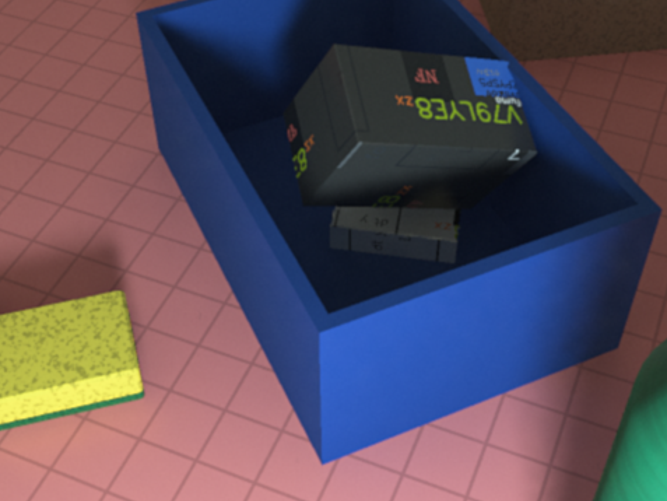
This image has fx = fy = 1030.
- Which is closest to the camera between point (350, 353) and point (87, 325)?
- Point (350, 353).
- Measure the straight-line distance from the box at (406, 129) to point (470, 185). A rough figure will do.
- Around 82mm.
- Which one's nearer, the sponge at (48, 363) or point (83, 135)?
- The sponge at (48, 363).
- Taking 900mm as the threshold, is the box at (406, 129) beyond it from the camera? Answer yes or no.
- No.
